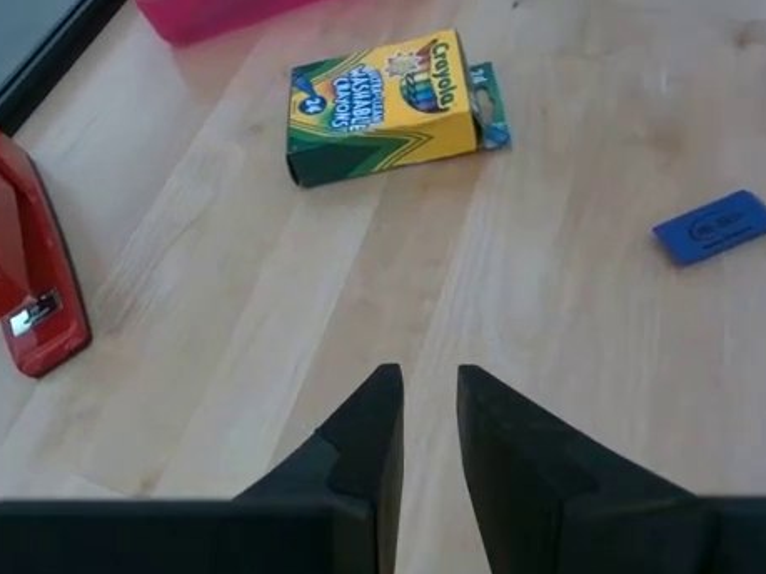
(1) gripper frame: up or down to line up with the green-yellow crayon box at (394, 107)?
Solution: It's up.
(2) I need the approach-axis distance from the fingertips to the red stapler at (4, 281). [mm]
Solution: About 137 millimetres along the axis.
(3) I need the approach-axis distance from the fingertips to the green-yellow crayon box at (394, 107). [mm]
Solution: About 198 millimetres along the axis.
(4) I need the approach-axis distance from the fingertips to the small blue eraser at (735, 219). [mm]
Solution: About 129 millimetres along the axis.
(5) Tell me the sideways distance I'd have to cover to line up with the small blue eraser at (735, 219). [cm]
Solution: Around 13.9 centimetres to the right.
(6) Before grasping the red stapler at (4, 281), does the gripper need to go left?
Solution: yep
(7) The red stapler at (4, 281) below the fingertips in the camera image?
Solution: Nope.
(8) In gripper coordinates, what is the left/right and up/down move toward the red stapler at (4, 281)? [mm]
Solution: The gripper should go 184 millimetres to the left and 22 millimetres down.
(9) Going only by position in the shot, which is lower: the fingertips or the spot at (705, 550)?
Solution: The spot at (705, 550) is lower in the shot.
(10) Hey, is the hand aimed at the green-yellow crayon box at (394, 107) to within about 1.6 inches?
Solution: nope
